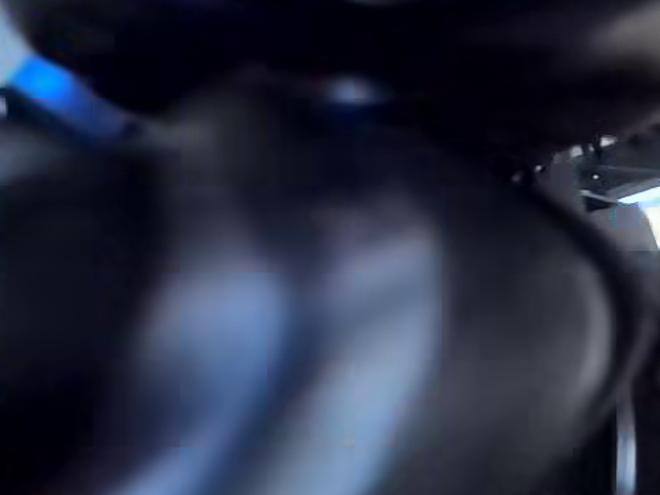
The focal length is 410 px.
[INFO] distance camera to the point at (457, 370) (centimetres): 8.9
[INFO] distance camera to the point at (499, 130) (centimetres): 8.8
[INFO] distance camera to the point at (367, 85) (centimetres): 8.2
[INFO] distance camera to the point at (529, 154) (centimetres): 9.3
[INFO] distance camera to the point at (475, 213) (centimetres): 7.6
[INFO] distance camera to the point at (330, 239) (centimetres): 7.2
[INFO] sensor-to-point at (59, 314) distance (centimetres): 8.8
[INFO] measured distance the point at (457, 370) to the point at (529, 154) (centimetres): 5.3
